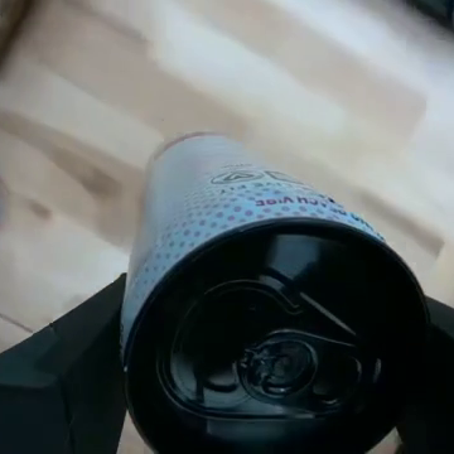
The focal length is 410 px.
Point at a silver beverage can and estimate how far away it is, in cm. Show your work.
Pixel: (251, 245)
Edges: (125, 292), (421, 292)
Size in the image = 421 − 125 = 296 px
Real size ≈ 5.4 cm
Depth = focal length × real size ÷ size in the image = 410 × 5.4 ÷ 296 = 7.5 cm
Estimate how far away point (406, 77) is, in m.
0.318
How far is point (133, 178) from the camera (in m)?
0.306
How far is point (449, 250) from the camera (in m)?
0.324
